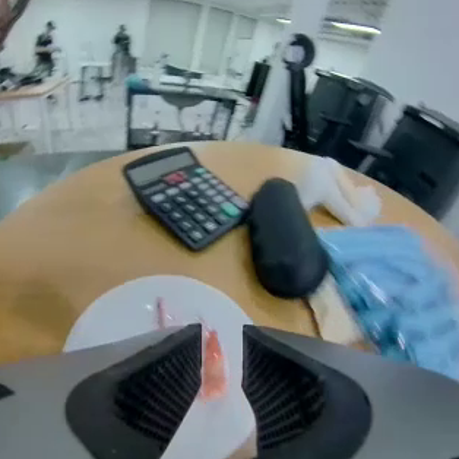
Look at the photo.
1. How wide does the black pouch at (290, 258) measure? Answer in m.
Around 0.062 metres
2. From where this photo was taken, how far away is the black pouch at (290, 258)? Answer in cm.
Around 18.1 centimetres
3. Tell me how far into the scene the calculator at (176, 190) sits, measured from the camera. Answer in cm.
Around 26.8 centimetres
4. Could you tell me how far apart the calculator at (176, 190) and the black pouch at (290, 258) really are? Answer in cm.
Around 15.9 centimetres
